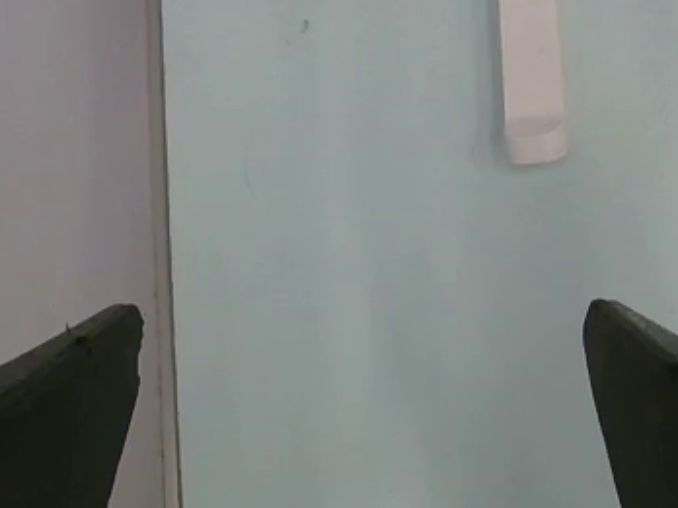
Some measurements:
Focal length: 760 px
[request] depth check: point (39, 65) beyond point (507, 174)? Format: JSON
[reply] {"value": true}
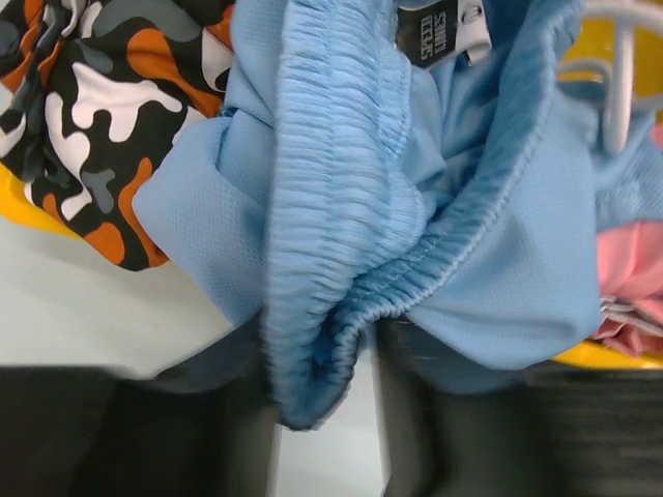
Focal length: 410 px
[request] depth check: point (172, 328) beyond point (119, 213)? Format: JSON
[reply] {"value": true}
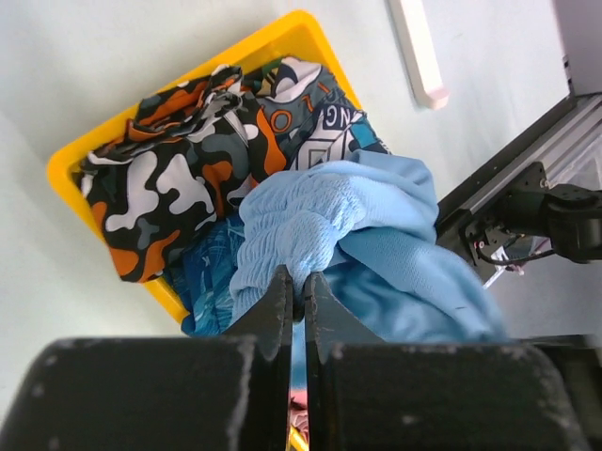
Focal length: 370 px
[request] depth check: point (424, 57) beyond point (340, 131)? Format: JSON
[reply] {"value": true}
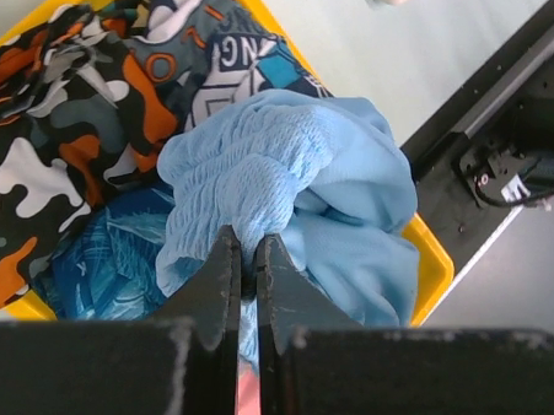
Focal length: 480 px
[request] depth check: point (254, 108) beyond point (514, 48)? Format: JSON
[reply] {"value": false}
